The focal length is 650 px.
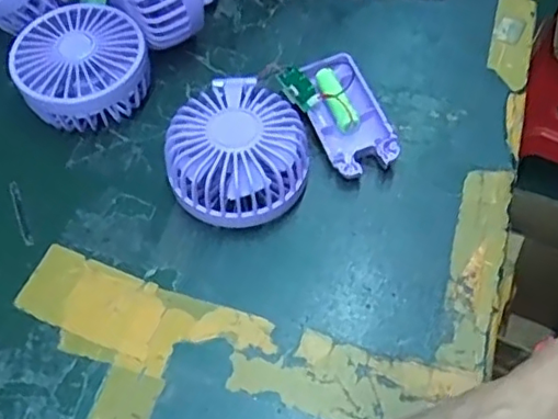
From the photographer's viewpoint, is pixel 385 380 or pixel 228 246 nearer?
pixel 385 380

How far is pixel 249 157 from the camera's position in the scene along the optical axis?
374 millimetres

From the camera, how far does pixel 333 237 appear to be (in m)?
0.396

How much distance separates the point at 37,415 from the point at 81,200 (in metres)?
0.136

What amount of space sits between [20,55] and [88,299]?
173 millimetres

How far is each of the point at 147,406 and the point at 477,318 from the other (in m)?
0.189

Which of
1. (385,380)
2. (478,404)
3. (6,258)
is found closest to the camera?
(478,404)

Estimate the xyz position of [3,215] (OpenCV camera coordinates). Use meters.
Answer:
(-0.174, 0.004, 0.410)

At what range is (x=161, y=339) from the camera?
0.365 m

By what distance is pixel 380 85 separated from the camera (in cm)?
45.4

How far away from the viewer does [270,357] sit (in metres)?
0.358

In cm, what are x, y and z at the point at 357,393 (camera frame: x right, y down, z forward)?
(4.2, 9.8, 34.5)

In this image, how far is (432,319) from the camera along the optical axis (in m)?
0.365

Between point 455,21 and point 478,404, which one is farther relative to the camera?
point 455,21

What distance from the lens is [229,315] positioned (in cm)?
37.1

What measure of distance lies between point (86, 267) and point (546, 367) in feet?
0.852

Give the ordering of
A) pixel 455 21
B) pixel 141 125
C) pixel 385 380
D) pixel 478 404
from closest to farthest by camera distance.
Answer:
pixel 478 404, pixel 385 380, pixel 141 125, pixel 455 21

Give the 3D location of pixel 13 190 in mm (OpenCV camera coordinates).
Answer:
(-173, -12, 422)

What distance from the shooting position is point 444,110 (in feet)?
1.450

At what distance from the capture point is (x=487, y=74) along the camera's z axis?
0.460 m

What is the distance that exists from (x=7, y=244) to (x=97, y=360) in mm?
100

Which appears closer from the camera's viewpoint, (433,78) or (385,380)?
(385,380)

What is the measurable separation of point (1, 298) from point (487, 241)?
0.291 metres
